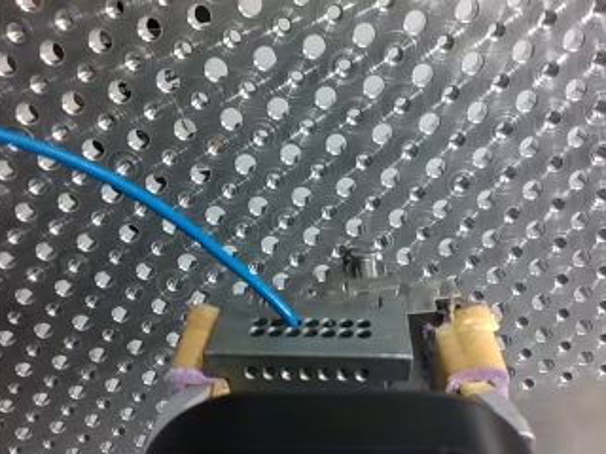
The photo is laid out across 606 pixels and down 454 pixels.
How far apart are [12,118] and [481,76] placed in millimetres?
189

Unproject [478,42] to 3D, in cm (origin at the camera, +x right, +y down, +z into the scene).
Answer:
(6.8, -7.2, 22.2)

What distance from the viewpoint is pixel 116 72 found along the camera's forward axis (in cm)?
23.1

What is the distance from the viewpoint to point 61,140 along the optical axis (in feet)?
0.79

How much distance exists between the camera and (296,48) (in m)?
0.23

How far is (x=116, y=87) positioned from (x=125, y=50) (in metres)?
0.01

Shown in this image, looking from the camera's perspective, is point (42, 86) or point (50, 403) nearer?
point (42, 86)

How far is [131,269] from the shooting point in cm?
26.8

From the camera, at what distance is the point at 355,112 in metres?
0.24

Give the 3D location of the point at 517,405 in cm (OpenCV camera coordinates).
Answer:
(11.5, 9.6, 29.8)

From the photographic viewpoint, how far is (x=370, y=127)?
23.7 cm

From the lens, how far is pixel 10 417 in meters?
0.31

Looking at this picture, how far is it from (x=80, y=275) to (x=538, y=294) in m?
0.22

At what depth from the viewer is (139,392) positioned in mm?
300

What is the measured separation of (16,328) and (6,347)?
1.3cm

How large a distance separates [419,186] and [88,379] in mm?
194

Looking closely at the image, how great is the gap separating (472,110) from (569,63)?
0.04 metres

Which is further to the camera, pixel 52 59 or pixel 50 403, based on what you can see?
pixel 50 403

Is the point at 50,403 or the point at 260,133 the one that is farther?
the point at 50,403

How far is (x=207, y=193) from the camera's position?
250mm

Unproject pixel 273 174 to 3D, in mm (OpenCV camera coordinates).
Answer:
(-13, -23, 248)
